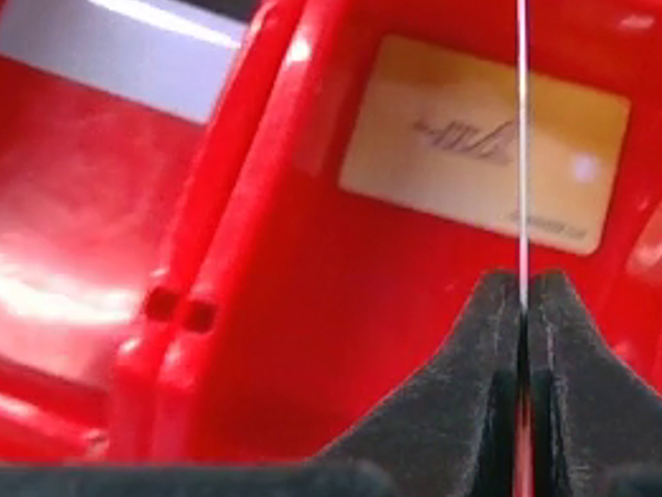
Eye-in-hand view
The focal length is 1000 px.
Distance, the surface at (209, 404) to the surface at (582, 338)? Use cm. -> Around 16.2 cm.
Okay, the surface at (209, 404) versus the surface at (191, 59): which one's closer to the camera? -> The surface at (209, 404).
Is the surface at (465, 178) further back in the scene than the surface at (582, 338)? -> Yes.
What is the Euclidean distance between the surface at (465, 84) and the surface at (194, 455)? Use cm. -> Around 14.3 cm.
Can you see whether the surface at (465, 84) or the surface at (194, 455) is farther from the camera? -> The surface at (465, 84).
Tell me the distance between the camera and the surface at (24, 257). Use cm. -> Around 32.7 cm.
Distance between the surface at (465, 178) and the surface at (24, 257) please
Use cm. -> Around 13.7 cm.
